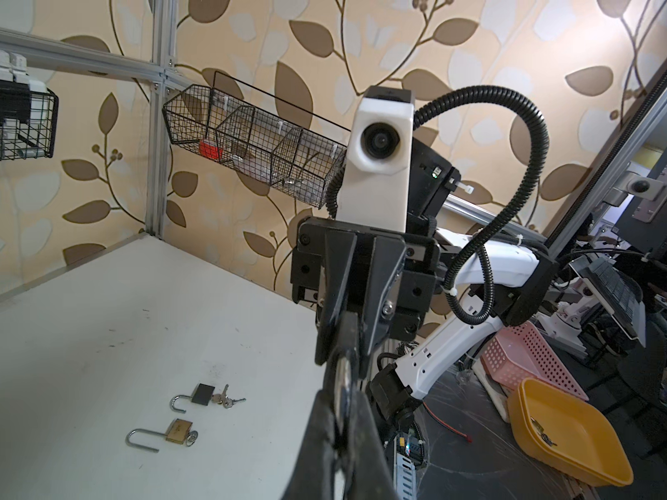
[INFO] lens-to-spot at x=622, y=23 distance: 497 mm
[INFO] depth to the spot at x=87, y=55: 536 mm
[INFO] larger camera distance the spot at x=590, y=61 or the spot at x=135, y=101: the spot at x=135, y=101
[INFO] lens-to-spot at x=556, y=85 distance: 551 mm
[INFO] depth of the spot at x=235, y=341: 635 mm
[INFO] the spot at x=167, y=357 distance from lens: 556 mm
